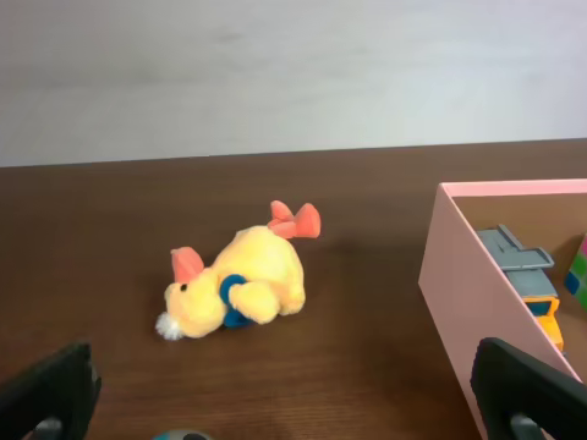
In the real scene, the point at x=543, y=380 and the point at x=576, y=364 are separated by 278 millimetres, point to point.
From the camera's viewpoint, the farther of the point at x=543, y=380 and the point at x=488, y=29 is the point at x=488, y=29.
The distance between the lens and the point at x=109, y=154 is 605 millimetres.
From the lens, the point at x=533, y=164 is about 559 millimetres away.
